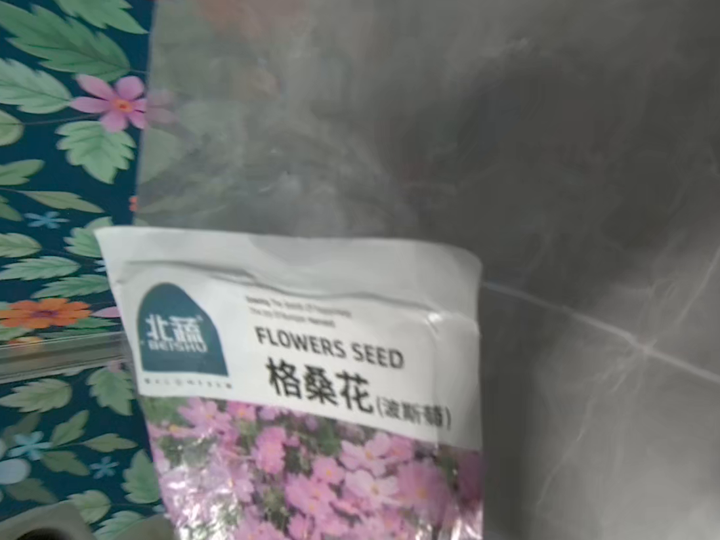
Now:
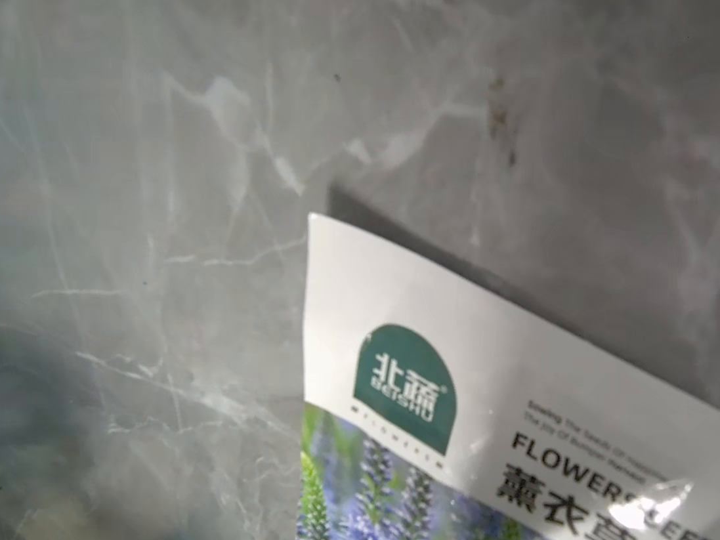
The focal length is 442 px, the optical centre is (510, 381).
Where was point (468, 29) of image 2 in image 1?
out of view
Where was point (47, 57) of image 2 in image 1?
[647, 406]
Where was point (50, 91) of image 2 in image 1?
[631, 421]
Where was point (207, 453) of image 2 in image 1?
out of view
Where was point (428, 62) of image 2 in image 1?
out of view
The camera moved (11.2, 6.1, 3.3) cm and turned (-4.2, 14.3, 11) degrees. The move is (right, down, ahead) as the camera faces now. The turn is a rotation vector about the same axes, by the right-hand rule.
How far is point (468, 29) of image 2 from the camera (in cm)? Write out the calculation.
In image 1: out of view, so can't triangulate
Depth: about 6.4 cm
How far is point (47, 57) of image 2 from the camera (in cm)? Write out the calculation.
In image 1: (647, 406)
Lens distortion: small, but non-square pixels can throw off triangulation
Depth: about 10.0 cm
